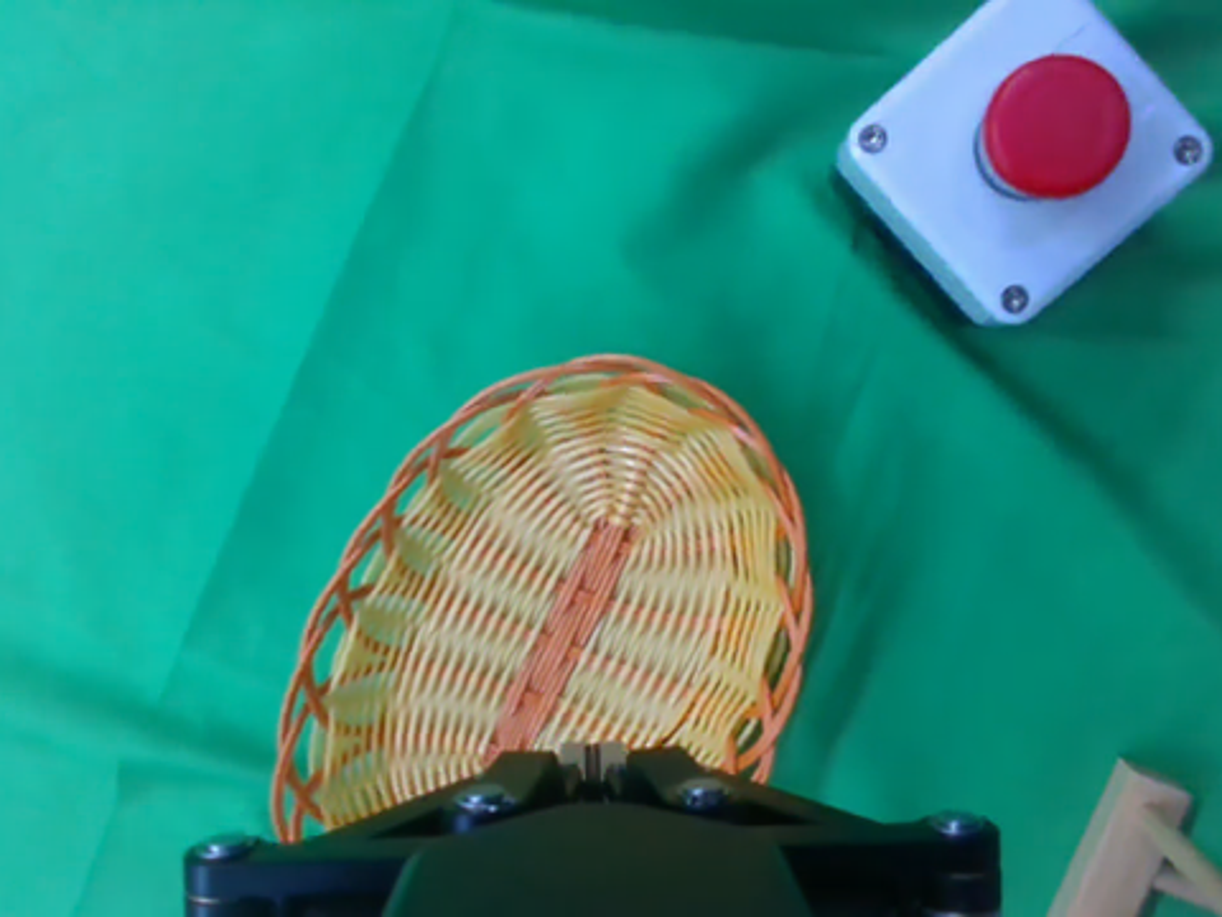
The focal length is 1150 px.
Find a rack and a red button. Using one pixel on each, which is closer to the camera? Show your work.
Rack: pixel (1129, 854), depth ≈ 37.7 cm
Red button: pixel (1024, 154), depth ≈ 28.2 cm
Depths: 28.2 < 37.7
Closer to the camera: red button
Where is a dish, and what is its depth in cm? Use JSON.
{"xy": [553, 587], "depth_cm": 38.6}
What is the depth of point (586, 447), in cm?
37.5
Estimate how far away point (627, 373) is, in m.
0.35
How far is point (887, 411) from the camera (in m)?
0.38
